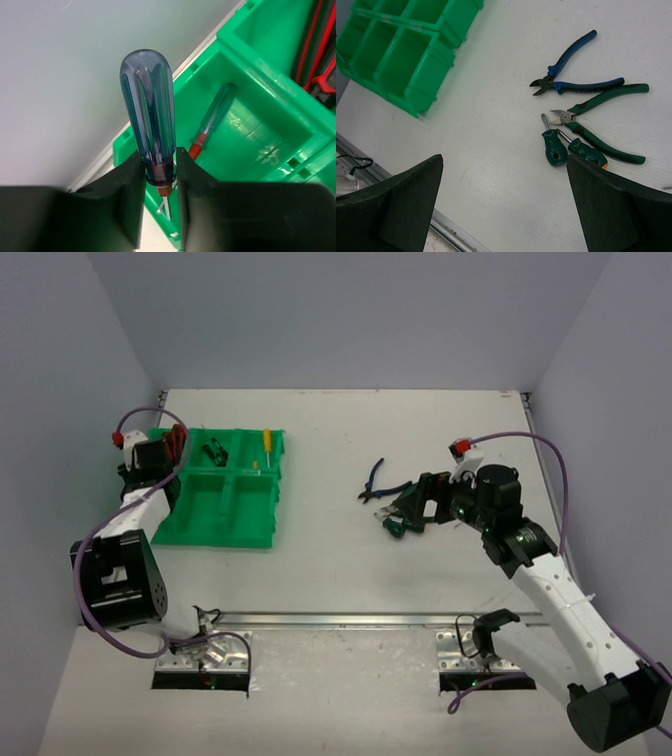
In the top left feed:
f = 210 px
Is the target, the green bin at column 262, row 68, left or right of where the fingers are? Answer in JSON.

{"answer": "right"}

Side offset from my fingertips to the blue-handled screwdriver at column 148, row 110 in cm? Answer in JSON. Positive means right.

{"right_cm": -0.3}

Tell me the distance from the camera to the blue-handled screwdriver at column 148, row 110. Answer in cm. Answer in JSON.

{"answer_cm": 9.1}

